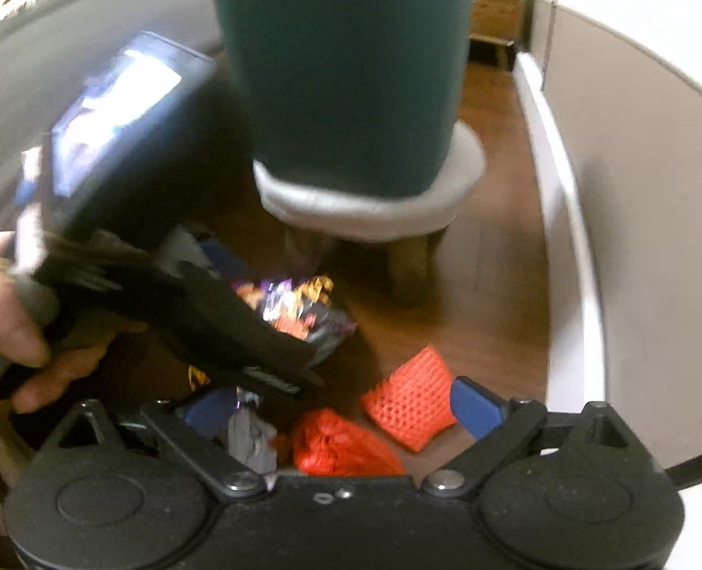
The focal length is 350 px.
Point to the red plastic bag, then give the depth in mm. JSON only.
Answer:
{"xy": [339, 443], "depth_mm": 300}

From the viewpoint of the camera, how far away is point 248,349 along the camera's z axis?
0.12 meters

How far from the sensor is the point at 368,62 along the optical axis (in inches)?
7.95

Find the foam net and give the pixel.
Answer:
(411,401)

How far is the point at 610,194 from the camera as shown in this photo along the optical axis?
0.972 ft

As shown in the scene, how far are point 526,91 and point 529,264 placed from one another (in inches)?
26.37

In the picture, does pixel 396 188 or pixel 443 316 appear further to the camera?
pixel 443 316

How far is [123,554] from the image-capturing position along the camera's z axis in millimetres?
30

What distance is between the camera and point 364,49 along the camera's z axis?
194 millimetres

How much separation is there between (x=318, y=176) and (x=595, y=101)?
1.292ft

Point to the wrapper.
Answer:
(301, 308)

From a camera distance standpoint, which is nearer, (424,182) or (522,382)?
(424,182)

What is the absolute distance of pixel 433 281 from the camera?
1.554 feet

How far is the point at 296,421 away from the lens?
1.173ft

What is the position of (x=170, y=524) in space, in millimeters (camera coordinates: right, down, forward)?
(-28, 37, 39)

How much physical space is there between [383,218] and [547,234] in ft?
1.16

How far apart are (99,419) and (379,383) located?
0.32 metres

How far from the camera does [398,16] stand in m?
0.17

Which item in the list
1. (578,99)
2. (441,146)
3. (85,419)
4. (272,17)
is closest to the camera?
(85,419)

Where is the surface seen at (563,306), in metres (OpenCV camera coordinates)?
(0.265, 0.025, 0.374)
